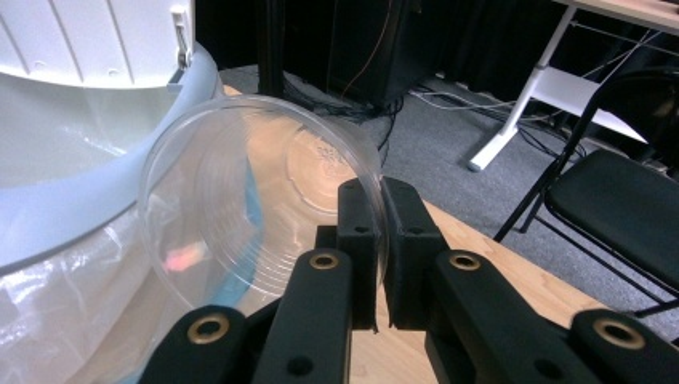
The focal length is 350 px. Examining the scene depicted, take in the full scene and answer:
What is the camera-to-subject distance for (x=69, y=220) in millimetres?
122

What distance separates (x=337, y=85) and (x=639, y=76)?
126.4 cm

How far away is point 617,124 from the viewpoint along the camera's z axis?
1.494 m

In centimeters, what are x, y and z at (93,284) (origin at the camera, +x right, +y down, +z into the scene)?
(-9.2, 3.5, 12.9)

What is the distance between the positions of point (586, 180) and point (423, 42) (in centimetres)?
113.1

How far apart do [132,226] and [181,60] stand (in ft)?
0.407

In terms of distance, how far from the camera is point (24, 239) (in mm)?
115

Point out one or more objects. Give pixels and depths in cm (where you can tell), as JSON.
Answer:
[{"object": "cup", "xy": [239, 199]}, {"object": "bin", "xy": [71, 199], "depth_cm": 12.5}]

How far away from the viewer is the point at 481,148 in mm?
1703

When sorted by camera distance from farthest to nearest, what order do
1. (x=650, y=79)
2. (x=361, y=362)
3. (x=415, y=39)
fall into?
1. (x=415, y=39)
2. (x=650, y=79)
3. (x=361, y=362)

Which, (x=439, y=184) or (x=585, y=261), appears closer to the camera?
(x=585, y=261)

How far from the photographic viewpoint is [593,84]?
1461mm

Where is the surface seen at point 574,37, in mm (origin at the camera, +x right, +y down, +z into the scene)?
(1032, -676, 1516)

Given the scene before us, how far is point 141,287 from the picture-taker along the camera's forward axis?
0.150 meters

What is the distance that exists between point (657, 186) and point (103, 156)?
3.868 ft

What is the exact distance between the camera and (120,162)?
13.4 cm

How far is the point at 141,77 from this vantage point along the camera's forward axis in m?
0.226

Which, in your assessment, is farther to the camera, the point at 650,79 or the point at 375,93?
the point at 375,93
